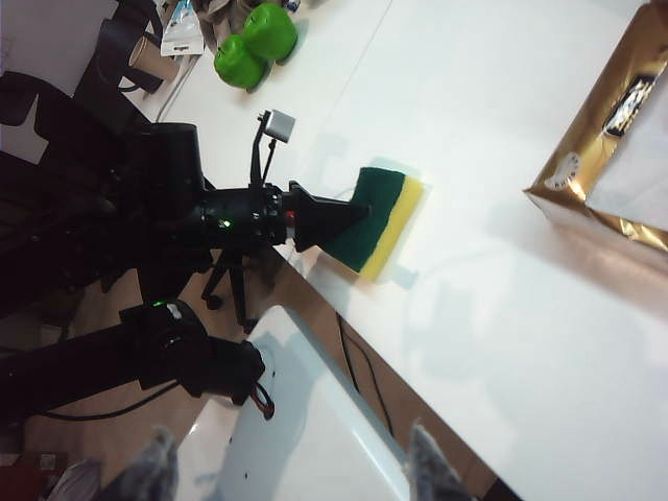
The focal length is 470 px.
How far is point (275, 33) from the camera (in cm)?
72.1
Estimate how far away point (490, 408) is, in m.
0.33
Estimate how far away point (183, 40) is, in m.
1.13
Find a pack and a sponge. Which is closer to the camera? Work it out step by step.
Pack: at (629, 105), depth ~ 26.3 cm
Sponge: at (384, 219), depth ~ 45.8 cm
Compare the depths: 26.3 < 45.8
Closer to the camera: pack
